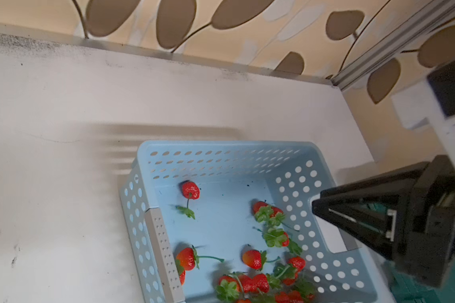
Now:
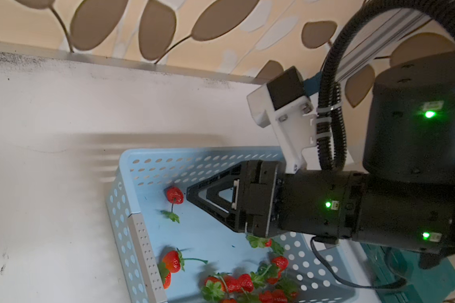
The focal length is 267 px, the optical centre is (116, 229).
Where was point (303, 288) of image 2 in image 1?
[320, 290]
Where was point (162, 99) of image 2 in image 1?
[179, 89]
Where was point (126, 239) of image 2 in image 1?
[141, 234]
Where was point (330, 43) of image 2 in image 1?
[355, 35]
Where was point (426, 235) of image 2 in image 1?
moved
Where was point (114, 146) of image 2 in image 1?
[129, 137]
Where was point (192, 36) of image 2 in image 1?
[211, 24]
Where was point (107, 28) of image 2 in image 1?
[124, 13]
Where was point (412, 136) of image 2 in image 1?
moved
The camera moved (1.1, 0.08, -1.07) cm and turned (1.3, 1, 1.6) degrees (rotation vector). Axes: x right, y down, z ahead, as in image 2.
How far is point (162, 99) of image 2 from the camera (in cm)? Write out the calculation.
Same point in image 1: (179, 89)
Lens distortion: small, but non-square pixels can throw off triangulation
Depth by eye ~ 44.9 cm
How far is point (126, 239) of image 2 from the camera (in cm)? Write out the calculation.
Same point in image 1: (141, 234)
Lens distortion: small
Without the rotation = (141, 234) rotated by (-1.3, -1, -1.6) degrees = (137, 239)
Parallax in x = 137 - 126 = 11 px
Pixels from centre = 137 - 116 = 21 px
Depth = (focal length * move right - pixels from centre * move ahead) / parallax = (267 * 1.1 - 21 * (-1.07)) / 11 = (293.7 - (-22.47)) / 11 = 316.17 / 11 = 28.7 cm
